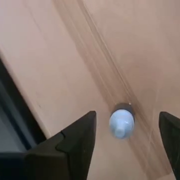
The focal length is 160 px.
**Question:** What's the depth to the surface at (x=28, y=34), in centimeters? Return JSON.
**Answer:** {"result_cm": 15.4}

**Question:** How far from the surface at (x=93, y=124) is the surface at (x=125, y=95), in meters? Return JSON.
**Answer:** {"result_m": 0.055}

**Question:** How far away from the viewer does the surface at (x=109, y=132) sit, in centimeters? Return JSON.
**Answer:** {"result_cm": 14.0}

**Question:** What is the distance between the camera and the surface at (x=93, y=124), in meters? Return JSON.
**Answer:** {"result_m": 0.089}

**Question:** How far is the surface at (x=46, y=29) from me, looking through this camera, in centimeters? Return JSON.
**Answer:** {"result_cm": 14.9}

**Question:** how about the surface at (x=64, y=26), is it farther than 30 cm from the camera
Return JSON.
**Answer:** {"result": false}

